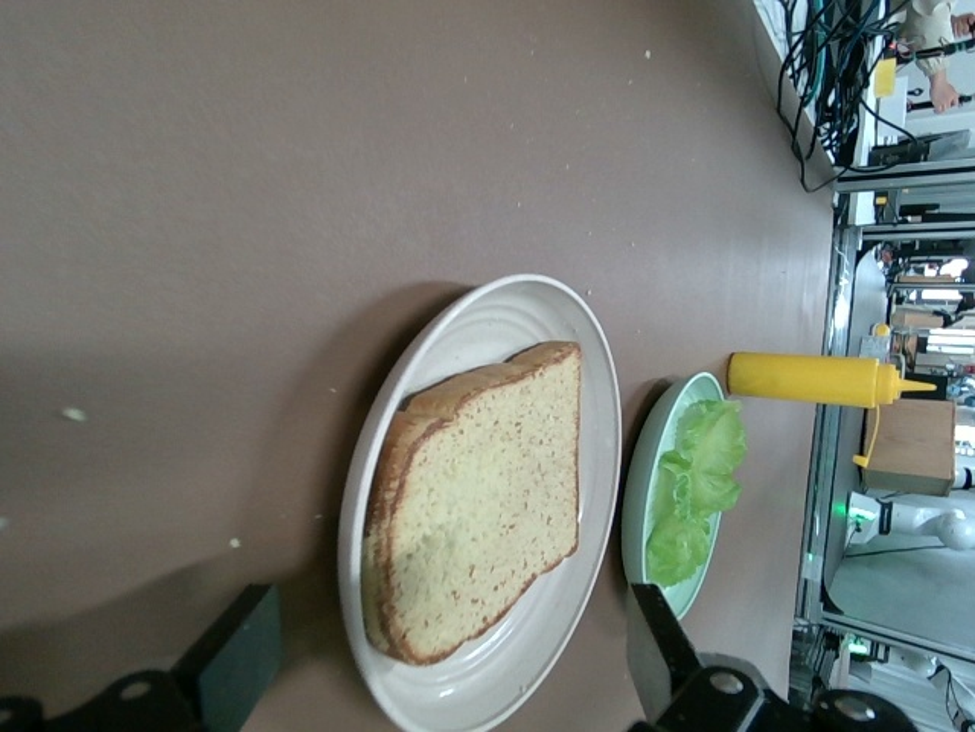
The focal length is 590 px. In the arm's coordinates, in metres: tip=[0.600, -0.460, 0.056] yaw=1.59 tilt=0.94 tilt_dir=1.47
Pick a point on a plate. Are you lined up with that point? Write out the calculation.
Plate: at (476, 687)
Where the gripper would land if lowered straight down: (341, 549)
Error right in the image ≈ 0.076 m
Error up in the image ≈ -0.104 m
Image right, in the arm's axes = (cos(yaw), sin(yaw)) = (cos(1.59), sin(1.59)) = (-0.019, 1.000)
Image up, in the arm's axes = (-sin(yaw), cos(yaw)) = (-1.000, -0.019)
Move = error right · image right + error up · image up = 0.076 · (-0.019, 1.000) + (-0.104) · (-1.000, -0.019) = (0.103, 0.078) m
Goal = tip + move = (0.600, -0.460) + (0.103, 0.078) = (0.703, -0.382) m
Length of the move = √(0.103² + 0.078²) = 0.129 m
Lined up (within 0.02 m)? 0.129 ≥ 0.02, so no
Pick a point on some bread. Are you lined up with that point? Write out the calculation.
Bread: at (473, 517)
Where the gripper would land if lowered straight down: (341, 549)
Error right in the image ≈ 0.059 m
Error up in the image ≈ -0.009 m (as if seen from straight overhead; perspective puts the point's pixel above the landing spot)
Image right, in the arm's axes = (cos(yaw), sin(yaw)) = (cos(1.59), sin(1.59)) = (-0.019, 1.000)
Image up, in the arm's axes = (-sin(yaw), cos(yaw)) = (-1.000, -0.019)
Move = error right · image right + error up · image up = 0.059 · (-0.019, 1.000) + (-0.009) · (-1.000, -0.019) = (0.008, 0.059) m
Goal = tip + move = (0.600, -0.460) + (0.008, 0.059) = (0.608, -0.401) m
Length of the move = √(0.008² + 0.059²) = 0.060 m
Lined up (within 0.02 m)? 0.060 ≥ 0.02, so no
